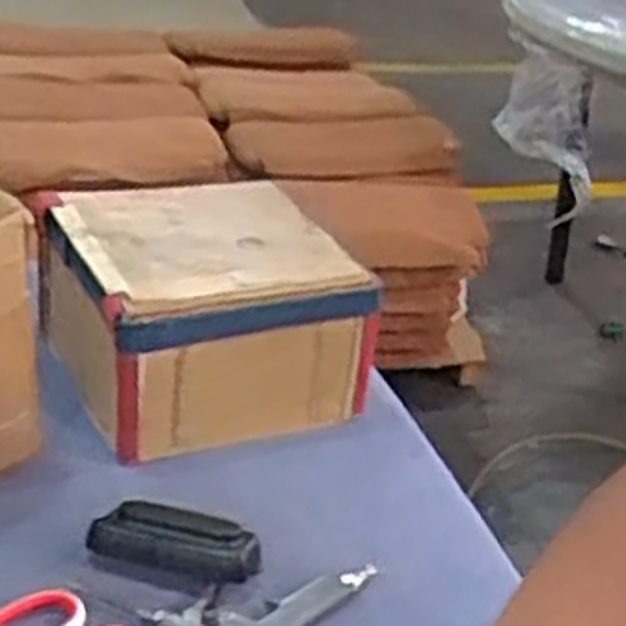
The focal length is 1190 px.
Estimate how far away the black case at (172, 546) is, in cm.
77.1
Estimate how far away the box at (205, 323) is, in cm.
96.8
